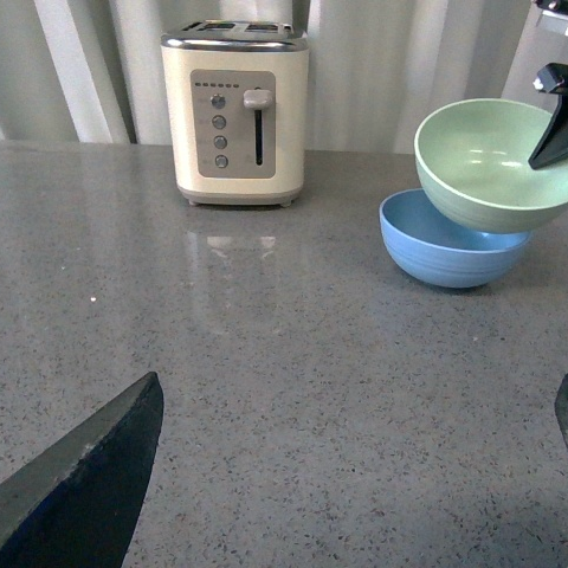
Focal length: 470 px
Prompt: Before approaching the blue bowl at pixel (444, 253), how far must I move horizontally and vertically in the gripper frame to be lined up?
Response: 9.9 cm to the right, then 9.5 cm down

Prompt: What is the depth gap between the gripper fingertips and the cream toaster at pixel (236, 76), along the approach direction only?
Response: 43.7 cm

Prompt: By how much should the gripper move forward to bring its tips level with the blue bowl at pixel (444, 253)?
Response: 26.8 cm

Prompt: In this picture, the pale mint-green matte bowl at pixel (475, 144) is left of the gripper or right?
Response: right

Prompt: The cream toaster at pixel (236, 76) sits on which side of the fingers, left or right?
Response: left

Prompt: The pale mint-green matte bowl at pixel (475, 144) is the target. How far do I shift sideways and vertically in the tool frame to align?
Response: 14.6 cm to the right, then 3.3 cm down

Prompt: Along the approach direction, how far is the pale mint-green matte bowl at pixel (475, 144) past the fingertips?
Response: 37.3 cm

